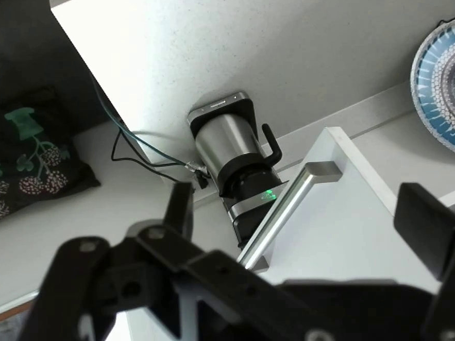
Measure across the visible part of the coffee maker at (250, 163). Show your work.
True size: about 17.8 cm
Opposite edges: (213, 180), (280, 151)
Apparent size = sqrt((280 - 213)^2 + (180 - 151)^2) = 73 px
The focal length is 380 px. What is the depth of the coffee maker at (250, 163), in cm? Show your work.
Distance = focal length * true size / apparent size = 380 * 17.8 / 73 = 92.7 cm
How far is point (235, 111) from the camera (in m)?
0.973
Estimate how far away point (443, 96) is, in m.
1.041
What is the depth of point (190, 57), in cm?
84.4
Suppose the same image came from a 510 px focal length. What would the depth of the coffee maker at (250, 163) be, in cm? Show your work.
Distance = focal length * true size / apparent size = 510 * 17.8 / 73 = 124.4 cm
